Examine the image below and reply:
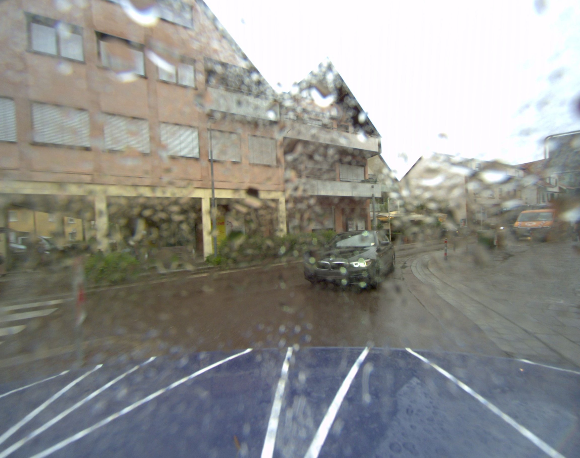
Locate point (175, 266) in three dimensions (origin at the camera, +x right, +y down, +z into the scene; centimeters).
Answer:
(-517, 172, 1037)

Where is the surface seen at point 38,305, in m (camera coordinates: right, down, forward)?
(-6.67, 2.02, 6.07)

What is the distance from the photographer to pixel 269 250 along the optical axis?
35.4ft

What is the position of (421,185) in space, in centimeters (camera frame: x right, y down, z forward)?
(1810, -600, 3136)

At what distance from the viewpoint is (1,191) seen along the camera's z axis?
7894 millimetres

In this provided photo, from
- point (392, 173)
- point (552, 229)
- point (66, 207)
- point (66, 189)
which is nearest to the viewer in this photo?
point (66, 189)

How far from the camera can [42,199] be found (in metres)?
8.73

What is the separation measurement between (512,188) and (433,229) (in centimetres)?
1988

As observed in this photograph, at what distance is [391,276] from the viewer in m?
7.78

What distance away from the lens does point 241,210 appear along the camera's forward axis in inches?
563

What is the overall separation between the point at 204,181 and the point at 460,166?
29.6m

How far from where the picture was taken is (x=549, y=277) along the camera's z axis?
21.9ft

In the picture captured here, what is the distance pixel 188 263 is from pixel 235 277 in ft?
13.3

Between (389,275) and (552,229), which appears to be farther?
(552,229)

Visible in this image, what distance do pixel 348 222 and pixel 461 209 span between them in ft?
60.0

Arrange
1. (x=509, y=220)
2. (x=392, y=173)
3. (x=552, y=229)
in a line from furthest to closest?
(x=392, y=173), (x=509, y=220), (x=552, y=229)

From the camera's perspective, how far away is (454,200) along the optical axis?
27858 millimetres

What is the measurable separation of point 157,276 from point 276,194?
6.85 metres

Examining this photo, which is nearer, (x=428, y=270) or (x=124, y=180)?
(x=428, y=270)

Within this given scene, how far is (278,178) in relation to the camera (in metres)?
12.6

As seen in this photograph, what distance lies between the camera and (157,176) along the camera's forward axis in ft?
32.6

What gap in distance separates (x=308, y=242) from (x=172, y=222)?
898 cm

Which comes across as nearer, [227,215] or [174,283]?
[174,283]
